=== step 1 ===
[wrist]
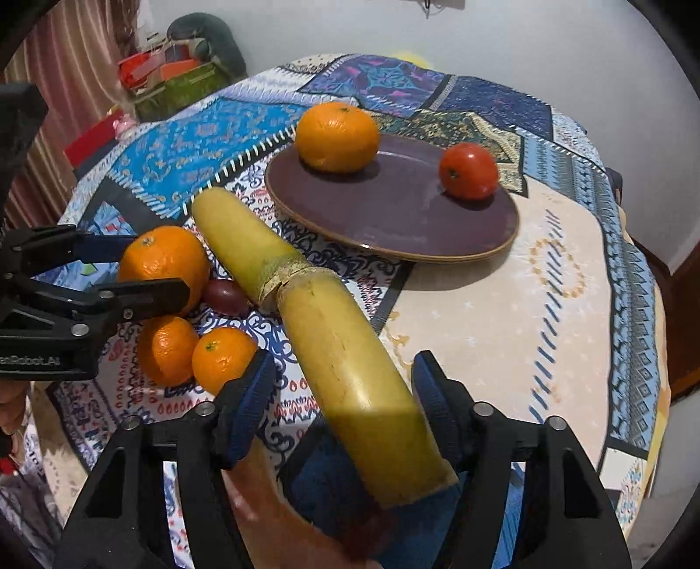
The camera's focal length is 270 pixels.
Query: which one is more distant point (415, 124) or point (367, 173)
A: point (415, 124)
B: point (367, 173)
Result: A: point (415, 124)
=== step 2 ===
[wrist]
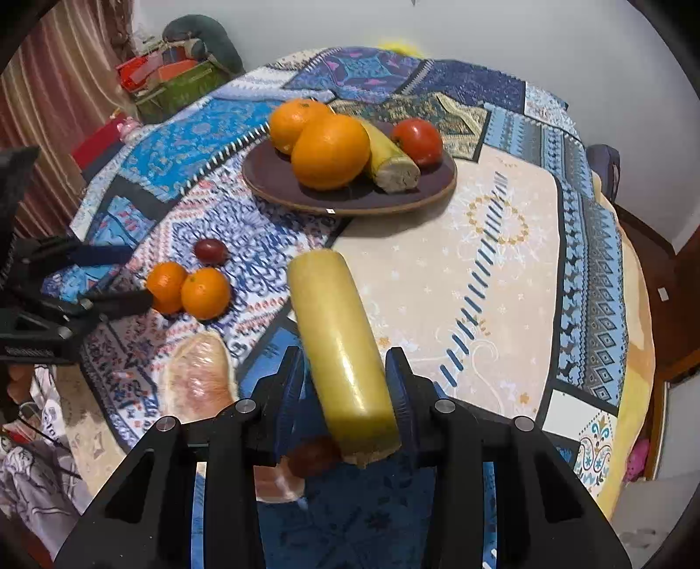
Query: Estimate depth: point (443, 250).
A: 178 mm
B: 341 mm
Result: A: 178 mm
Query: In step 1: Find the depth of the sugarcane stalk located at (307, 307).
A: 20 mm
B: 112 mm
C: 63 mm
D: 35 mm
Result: B: 112 mm
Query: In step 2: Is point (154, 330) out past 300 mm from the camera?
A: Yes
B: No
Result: B: No
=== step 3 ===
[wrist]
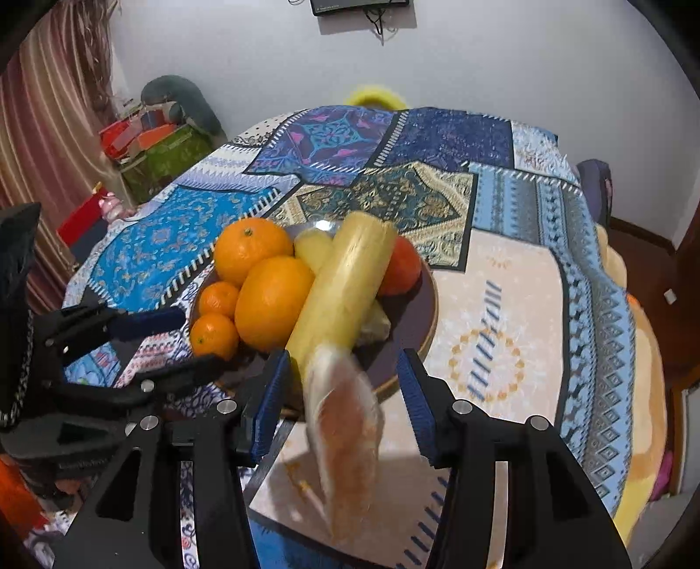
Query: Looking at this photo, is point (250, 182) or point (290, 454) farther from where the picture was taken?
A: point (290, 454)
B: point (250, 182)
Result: B: point (250, 182)
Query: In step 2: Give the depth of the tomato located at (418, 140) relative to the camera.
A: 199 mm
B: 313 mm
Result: A: 199 mm
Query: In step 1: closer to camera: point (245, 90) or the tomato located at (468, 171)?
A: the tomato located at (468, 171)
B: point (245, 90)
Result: A: the tomato located at (468, 171)
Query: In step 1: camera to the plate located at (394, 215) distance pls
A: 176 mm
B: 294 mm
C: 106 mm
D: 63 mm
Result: A: 176 mm
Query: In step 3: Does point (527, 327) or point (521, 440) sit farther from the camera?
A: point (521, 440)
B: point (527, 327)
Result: B: point (527, 327)
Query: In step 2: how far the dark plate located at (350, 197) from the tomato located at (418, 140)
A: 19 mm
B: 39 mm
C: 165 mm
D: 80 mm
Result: D: 80 mm
